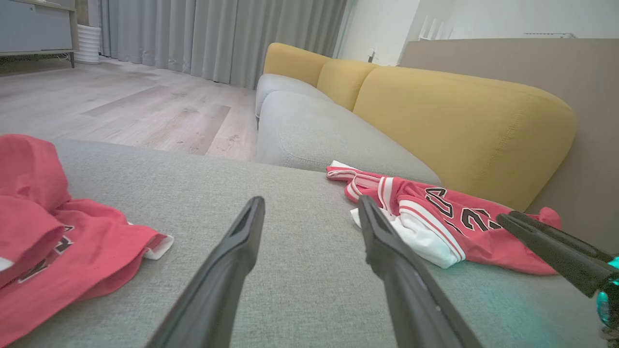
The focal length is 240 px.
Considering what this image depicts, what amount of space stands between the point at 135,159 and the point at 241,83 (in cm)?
337.7

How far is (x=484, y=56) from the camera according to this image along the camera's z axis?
3.534 ft

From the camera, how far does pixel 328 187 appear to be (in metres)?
0.378

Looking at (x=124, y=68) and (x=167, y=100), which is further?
(x=124, y=68)

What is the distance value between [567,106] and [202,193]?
3.259ft

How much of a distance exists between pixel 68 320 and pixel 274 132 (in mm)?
690

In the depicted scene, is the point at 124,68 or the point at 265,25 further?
the point at 265,25

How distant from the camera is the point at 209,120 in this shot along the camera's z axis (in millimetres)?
1696

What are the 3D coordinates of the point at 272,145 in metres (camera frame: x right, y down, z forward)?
(-0.110, -0.116, 0.704)

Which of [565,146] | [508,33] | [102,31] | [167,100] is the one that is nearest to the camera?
[565,146]

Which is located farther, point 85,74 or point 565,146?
point 85,74

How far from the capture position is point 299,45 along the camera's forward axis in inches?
126.95

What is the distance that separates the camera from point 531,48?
2.862 feet

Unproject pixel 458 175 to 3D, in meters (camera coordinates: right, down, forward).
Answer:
(0.483, -0.031, 0.756)

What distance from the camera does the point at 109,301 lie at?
150mm

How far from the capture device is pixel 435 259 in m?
0.257

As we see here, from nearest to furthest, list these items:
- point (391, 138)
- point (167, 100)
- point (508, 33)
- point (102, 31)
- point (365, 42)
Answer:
point (391, 138) < point (508, 33) < point (167, 100) < point (365, 42) < point (102, 31)

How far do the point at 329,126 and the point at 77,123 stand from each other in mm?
1294

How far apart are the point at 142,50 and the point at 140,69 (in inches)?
17.62

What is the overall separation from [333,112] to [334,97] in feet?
3.126

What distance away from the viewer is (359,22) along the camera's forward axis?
257.0 centimetres

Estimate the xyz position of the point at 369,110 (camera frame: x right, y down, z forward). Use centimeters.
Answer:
(36.1, -44.7, 142.5)

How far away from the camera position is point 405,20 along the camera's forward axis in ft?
5.631
